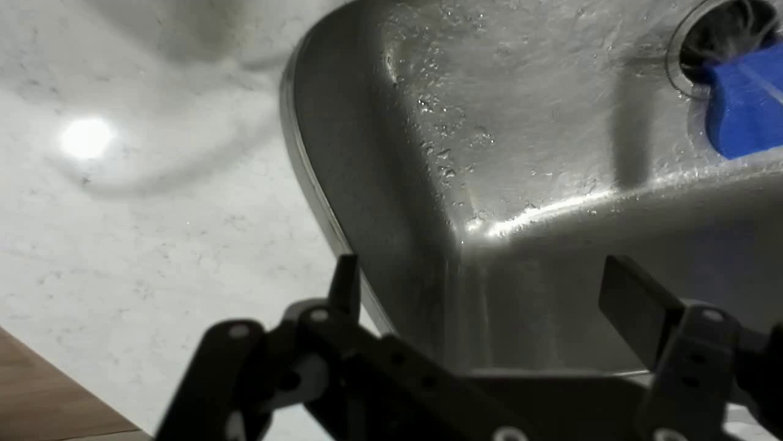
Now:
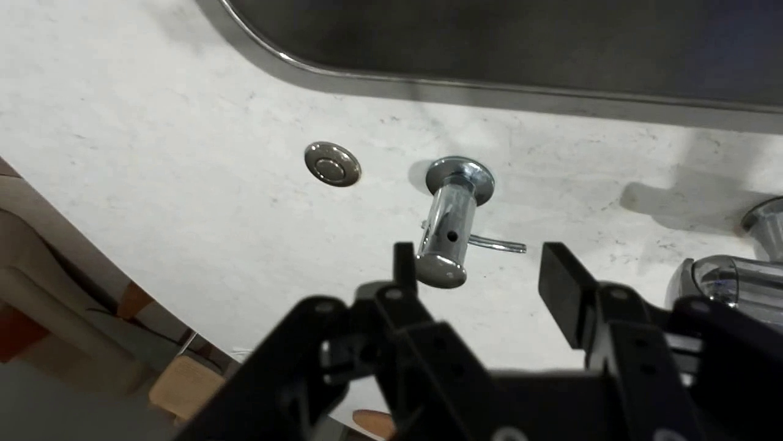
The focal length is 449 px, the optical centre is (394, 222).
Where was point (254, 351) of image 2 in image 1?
on the gripper
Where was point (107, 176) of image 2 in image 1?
out of view
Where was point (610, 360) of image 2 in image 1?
on the gripper
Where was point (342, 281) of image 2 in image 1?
out of view
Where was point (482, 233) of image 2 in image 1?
out of view
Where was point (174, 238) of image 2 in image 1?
out of view
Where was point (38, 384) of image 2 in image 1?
out of view
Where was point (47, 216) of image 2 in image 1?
out of view
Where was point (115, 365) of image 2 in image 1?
out of view
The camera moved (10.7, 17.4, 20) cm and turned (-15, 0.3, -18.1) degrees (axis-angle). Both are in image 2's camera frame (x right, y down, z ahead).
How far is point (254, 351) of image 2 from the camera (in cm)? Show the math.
Same point in image 1: it moves with the camera, so can't triangulate
Depth ≈ 10.1 cm
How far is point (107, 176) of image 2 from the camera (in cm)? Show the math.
Same point in image 1: out of view, so can't triangulate
Depth ≈ 47.2 cm
